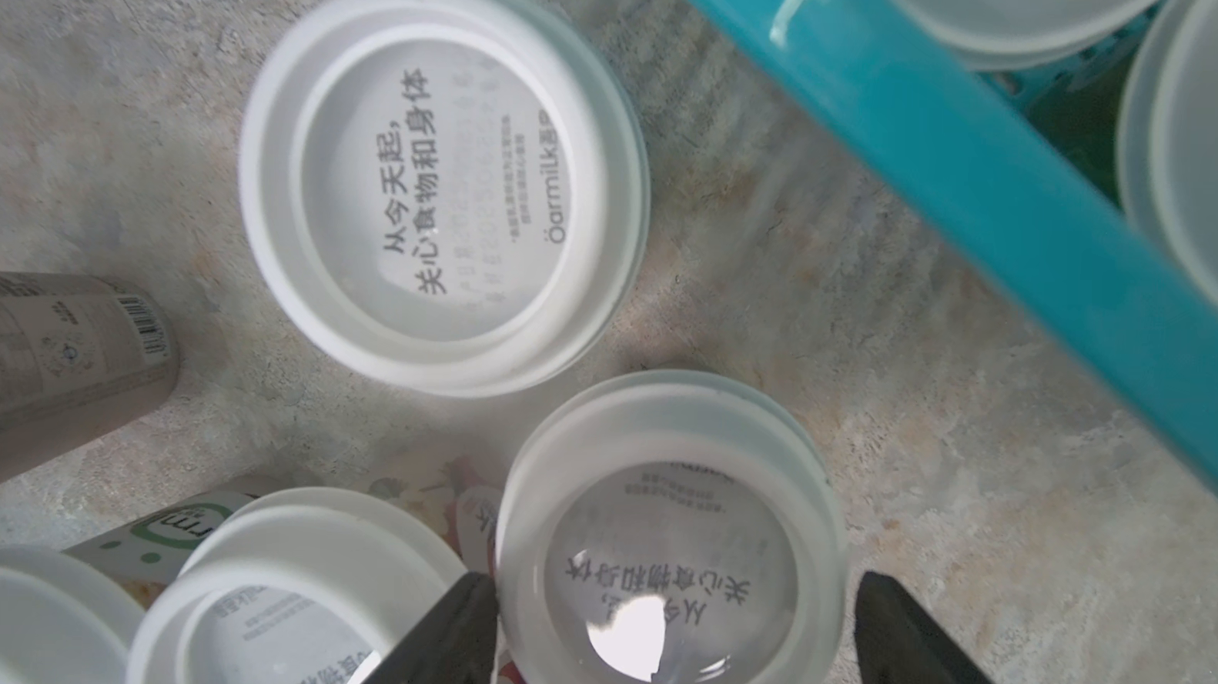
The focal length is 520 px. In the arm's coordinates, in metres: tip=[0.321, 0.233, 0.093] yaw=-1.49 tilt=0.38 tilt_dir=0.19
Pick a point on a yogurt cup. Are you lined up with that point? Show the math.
Yogurt cup: pixel (448, 182)
Going straight down, the gripper lands at: (690, 433)
Error right in the picture: about -0.044 m
Error up in the picture: about 0.070 m
Picture right, in the arm's axes = (cos(yaw), sin(yaw)) = (cos(-1.49), sin(-1.49)) = (0.081, -0.997)
Picture up, in the arm's axes = (-sin(yaw), cos(yaw)) = (0.997, 0.081)
Move = error right * picture right + error up * picture up = -0.044 * (0.081, -0.997) + 0.070 * (0.997, 0.081) = (0.066, 0.050) m
Target = tip + move = (0.321, 0.233) + (0.066, 0.050) = (0.387, 0.283) m
Distance to move = sqrt(0.066^2 + 0.050^2) = 0.083 m
Lined up (within 0.02 m)? 0.083 >= 0.02, so no
